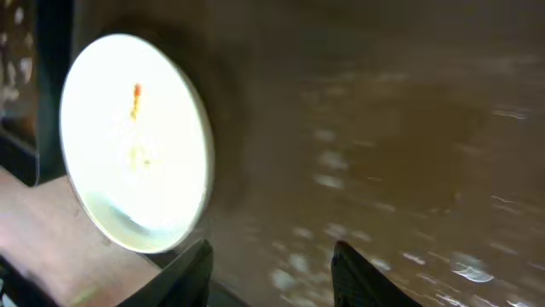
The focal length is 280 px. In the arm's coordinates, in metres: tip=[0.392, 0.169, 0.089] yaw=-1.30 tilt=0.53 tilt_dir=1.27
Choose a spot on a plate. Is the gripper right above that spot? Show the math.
Plate: pixel (136, 146)
Spot straight below the gripper: (336, 186)
Gap right in the picture ≈ -0.188 m
Gap up in the picture ≈ 0.015 m
Picture right, in the arm's axes = (cos(yaw), sin(yaw)) = (cos(-1.30), sin(-1.30)) = (0.267, -0.964)
Picture up, in the arm's axes = (-sin(yaw), cos(yaw)) = (0.964, 0.267)
Move = gap right × picture right + gap up × picture up = -0.188 × (0.267, -0.964) + 0.015 × (0.964, 0.267) = (-0.036, 0.185) m
New position = tip + move = (0.392, 0.169) + (-0.036, 0.185) = (0.356, 0.354) m
Length of the move = √((-0.036)² + 0.185²) = 0.188 m
Lined up (within 0.02 m)? 0.188 ≥ 0.02, so no
